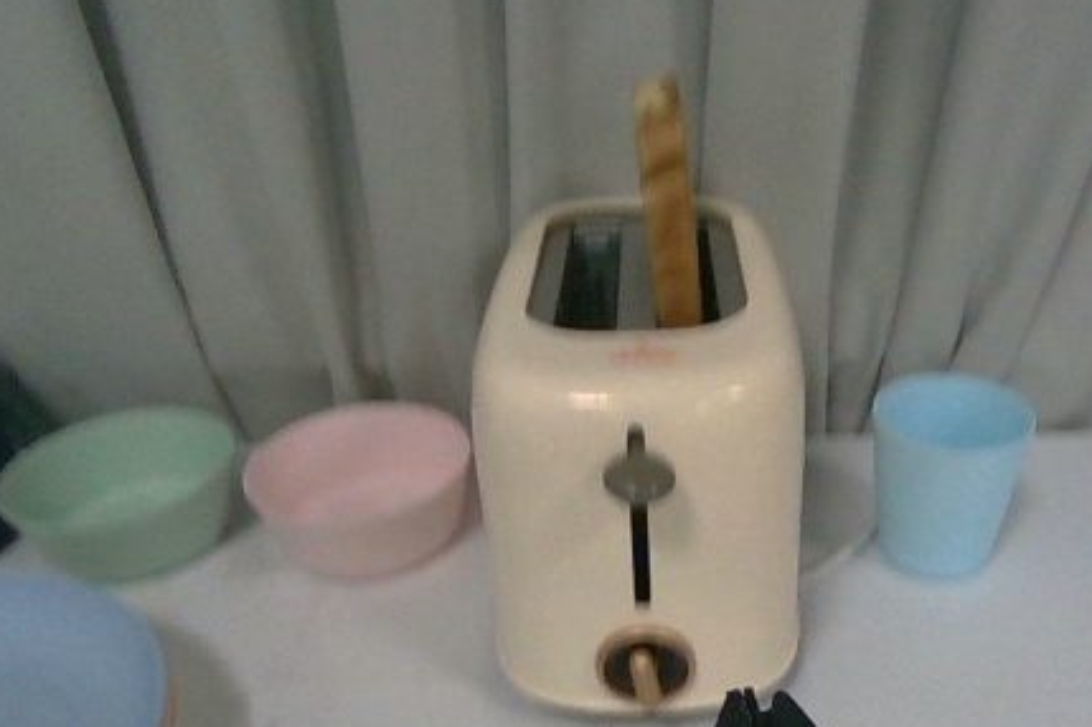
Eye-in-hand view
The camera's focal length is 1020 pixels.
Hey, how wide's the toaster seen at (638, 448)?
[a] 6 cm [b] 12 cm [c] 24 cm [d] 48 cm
[b]

